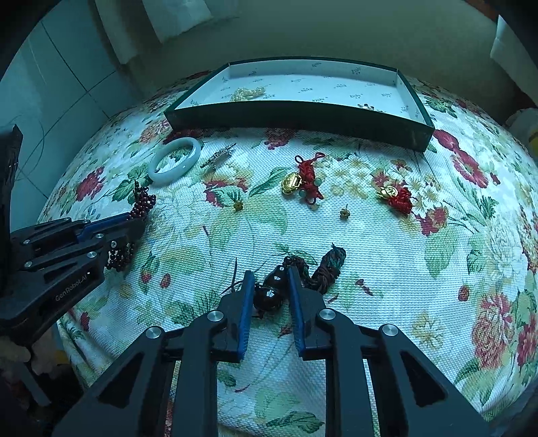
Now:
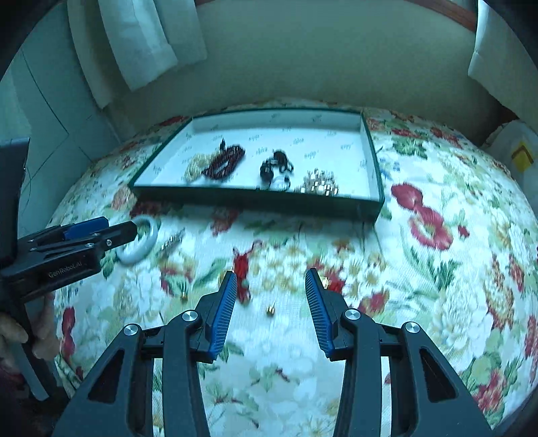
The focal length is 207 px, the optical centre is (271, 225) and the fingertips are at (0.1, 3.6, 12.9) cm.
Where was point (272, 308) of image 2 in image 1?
[345, 211]
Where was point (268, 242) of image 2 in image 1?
[330, 155]
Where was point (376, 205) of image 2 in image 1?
[428, 131]
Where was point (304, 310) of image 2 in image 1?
[378, 215]
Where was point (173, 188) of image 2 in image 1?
[222, 105]
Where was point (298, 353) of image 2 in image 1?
[378, 260]
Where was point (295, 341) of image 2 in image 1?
[374, 247]
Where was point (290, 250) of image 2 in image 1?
[354, 163]
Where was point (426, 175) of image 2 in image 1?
[458, 129]
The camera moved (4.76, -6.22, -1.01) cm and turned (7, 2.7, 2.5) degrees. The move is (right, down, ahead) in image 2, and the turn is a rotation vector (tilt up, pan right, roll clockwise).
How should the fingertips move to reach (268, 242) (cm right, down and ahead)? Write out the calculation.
Match in image 1: (330, 155)
Lens distortion: too large to triangulate
Estimated depth ≈ 20.0 cm
Right of the camera = (x - centre x) * depth / focal length = (268 - 271) * 20.0 / 207 = -0.3 cm
Down from the camera = (y - centre y) * depth / focal length = (242 - 225) * 20.0 / 207 = 1.6 cm
Offset = (right, down, depth) - fingertips = (-0.3, 1.6, 20.0) - (0.1, 3.6, 12.9) = (-0.4, -2.0, 7.1) cm
Would closing now pinch that exact spot? no
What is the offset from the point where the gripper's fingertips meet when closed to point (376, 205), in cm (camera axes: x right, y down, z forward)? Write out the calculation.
Match in image 1: (428, 131)
Lens distortion: too large to triangulate
Estimated depth ≈ 17.1 cm
Right of the camera ≈ 9.5 cm
Down from the camera ≈ -1.8 cm
Offset = (right, down, depth) - fingertips = (9.5, -1.8, 17.1) - (0.1, 3.6, 12.9) = (9.4, -5.4, 4.2) cm
Would closing now pinch that exact spot? no
